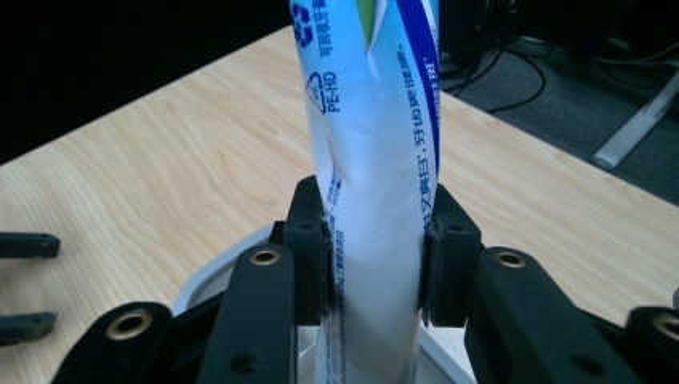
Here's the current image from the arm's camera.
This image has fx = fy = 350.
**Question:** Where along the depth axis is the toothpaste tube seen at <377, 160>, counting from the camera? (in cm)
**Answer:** 7.4

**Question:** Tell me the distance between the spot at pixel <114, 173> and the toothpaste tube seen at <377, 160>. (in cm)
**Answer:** 35.8

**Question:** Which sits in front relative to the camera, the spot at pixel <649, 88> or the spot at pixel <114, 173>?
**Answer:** spot at pixel <114, 173>

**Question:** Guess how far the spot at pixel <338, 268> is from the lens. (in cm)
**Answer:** 8.1

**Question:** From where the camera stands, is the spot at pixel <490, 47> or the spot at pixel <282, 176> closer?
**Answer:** spot at pixel <282, 176>

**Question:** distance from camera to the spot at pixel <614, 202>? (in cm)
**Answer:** 29.8

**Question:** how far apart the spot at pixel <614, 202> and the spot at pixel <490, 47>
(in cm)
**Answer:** 149.2

